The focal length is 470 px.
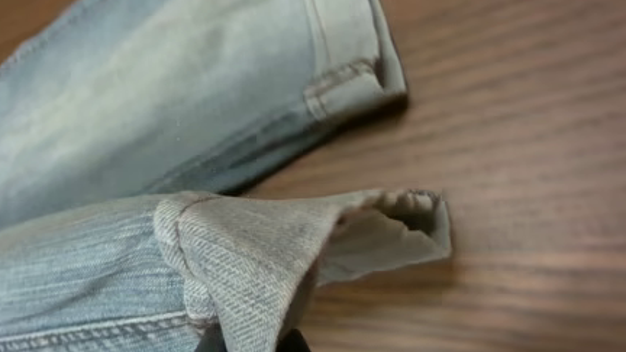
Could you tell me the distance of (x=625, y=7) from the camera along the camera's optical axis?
0.221 metres

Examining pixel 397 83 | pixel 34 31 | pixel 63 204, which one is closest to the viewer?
pixel 397 83

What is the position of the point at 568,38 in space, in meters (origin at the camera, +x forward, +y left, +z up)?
(0.227, -0.114, 0.062)

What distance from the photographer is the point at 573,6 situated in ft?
0.752

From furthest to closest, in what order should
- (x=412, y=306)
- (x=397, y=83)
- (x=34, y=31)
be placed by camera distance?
1. (x=34, y=31)
2. (x=397, y=83)
3. (x=412, y=306)

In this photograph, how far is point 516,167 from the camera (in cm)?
22.3

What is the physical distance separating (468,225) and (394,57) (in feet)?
0.304

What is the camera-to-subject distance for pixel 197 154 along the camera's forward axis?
0.278m

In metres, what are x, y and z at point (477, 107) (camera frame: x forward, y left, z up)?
(0.235, -0.077, 0.032)

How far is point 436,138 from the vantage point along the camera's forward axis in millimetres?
239

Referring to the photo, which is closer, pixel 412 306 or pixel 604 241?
pixel 604 241

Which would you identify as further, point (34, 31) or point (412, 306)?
point (34, 31)

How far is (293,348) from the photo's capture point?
80 millimetres

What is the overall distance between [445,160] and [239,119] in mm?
113

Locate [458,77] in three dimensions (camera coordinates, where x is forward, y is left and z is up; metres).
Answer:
(0.241, -0.070, 0.048)

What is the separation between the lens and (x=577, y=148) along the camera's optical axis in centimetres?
21.7

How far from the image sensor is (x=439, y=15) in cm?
25.1

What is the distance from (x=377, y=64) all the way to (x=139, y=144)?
0.503 feet

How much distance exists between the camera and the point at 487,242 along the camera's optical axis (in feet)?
0.725

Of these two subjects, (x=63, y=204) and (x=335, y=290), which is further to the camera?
(x=63, y=204)

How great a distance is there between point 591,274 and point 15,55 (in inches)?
16.80

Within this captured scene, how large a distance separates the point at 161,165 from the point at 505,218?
19.3cm

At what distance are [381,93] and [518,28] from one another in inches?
2.69
